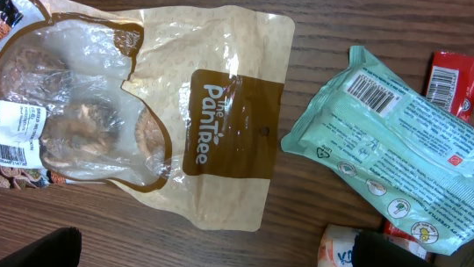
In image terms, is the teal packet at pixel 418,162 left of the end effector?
No.
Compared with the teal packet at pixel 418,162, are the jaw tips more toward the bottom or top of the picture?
Bottom.
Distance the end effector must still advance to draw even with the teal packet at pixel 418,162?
Roughly 7 cm.
